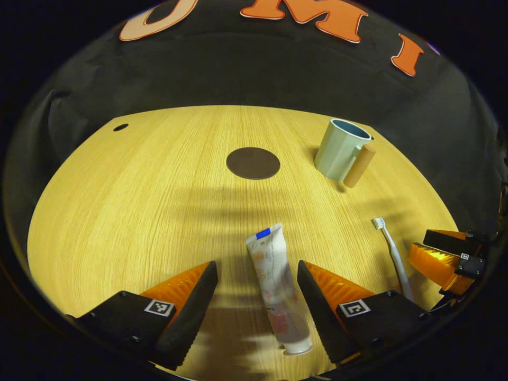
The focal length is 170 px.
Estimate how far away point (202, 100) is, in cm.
47.5
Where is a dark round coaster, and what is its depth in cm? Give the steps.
Pixel: (253, 163)
Opposite edges: (226, 163), (279, 163)
Span in pixels = 279 - 226 = 53 px
Actual span ~ 9.4 cm
Distance from the camera = focal length * actual span / span in pixels = 170 * 9.4 / 53 = 30.2 cm
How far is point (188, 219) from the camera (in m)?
0.20
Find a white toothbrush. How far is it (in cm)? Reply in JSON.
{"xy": [378, 221], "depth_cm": 22.3}
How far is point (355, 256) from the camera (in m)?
0.19
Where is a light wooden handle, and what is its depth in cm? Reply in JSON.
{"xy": [366, 154], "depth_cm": 19.3}
